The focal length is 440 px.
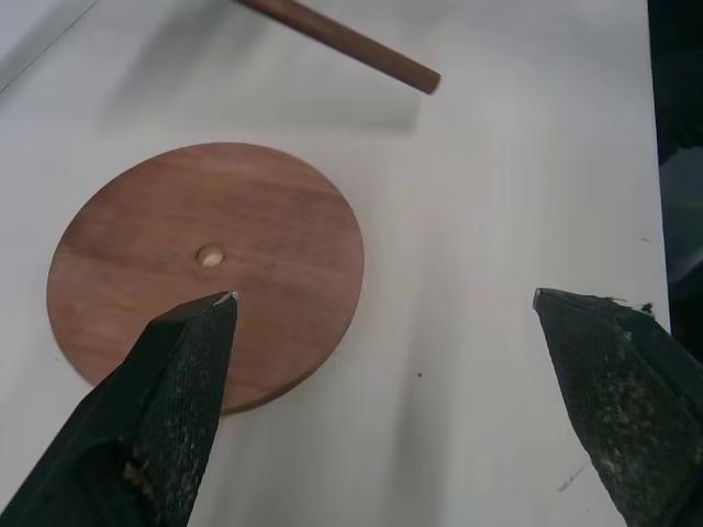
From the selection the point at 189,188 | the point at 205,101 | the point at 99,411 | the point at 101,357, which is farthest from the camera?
the point at 205,101

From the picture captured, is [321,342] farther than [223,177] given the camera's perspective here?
No

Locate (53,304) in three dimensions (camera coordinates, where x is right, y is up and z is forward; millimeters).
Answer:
(-127, -16, 183)

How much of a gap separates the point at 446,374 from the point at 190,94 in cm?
21.9

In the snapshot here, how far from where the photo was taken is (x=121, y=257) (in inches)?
7.65

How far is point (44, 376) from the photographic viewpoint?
0.178 meters

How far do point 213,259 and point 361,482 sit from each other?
11.2 cm

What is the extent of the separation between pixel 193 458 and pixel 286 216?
0.146 metres

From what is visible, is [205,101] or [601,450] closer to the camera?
[601,450]

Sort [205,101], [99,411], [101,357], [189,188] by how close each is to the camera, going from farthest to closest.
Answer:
[205,101]
[189,188]
[101,357]
[99,411]

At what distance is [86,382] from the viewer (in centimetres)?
17.7

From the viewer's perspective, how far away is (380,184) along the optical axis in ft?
0.760

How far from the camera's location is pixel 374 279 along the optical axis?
0.205 meters

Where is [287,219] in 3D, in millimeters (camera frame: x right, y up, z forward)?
(-30, 22, 207)

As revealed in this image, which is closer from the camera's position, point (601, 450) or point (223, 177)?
point (601, 450)

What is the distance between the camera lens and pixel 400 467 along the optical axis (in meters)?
0.166

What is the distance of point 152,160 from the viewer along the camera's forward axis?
0.223 m

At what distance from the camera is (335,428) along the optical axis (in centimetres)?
17.2

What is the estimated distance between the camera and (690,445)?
5.8 centimetres

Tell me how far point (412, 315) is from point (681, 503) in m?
0.139

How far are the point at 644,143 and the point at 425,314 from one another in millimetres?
181

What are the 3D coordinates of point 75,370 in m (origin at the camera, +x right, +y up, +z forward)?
(-0.115, -0.044, 0.179)

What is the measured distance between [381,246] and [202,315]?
0.141 m
